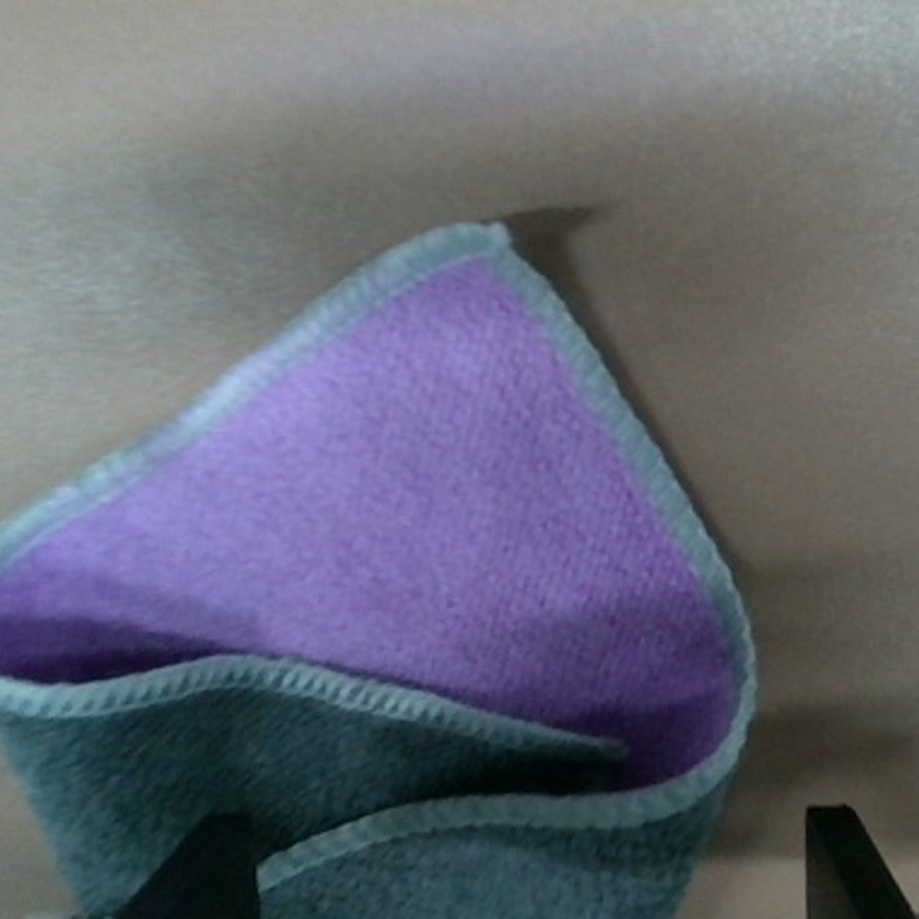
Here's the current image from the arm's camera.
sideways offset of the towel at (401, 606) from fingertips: Left: 0.021 m
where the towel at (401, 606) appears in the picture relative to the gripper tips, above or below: Above
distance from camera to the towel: 0.151 m
